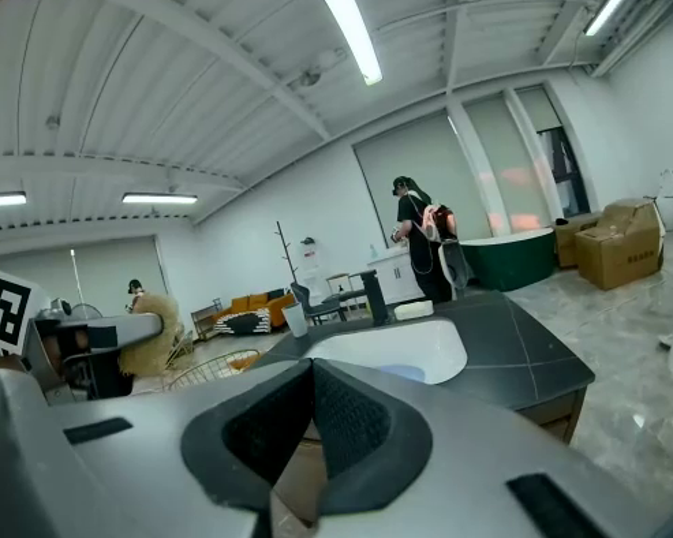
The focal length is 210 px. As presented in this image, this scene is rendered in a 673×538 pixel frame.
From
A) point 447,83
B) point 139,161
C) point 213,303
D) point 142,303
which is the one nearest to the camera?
point 142,303

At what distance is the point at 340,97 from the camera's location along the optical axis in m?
2.180

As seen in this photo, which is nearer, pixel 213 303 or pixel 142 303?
pixel 142 303

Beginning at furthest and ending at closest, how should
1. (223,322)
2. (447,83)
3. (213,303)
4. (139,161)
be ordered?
(213,303)
(223,322)
(447,83)
(139,161)

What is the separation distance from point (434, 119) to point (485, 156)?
3.057ft

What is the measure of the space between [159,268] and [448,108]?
19.892 ft

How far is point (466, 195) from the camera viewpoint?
8.671 ft

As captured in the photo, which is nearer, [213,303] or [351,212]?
[351,212]

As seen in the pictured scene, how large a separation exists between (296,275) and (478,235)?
288.3 centimetres

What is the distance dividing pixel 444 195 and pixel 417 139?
0.943 metres

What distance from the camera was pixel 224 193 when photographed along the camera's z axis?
3677 mm

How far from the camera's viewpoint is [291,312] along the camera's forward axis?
0.766 m

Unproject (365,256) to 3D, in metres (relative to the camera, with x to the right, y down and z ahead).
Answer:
(0.443, -0.198, 3.168)

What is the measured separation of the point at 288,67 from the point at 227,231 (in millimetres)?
3334

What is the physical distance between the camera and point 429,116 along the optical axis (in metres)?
2.580

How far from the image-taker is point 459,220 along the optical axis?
2.728 meters

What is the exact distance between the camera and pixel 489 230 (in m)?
2.612

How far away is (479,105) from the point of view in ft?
7.405

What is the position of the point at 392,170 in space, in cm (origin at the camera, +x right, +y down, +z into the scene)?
(87.0, -149.0, 291.1)

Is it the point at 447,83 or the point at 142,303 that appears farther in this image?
the point at 447,83

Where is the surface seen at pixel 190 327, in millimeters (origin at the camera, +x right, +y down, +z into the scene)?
(-3121, 1298, 3753)

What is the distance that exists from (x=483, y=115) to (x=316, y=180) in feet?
9.304

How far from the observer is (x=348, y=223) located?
3.169 metres
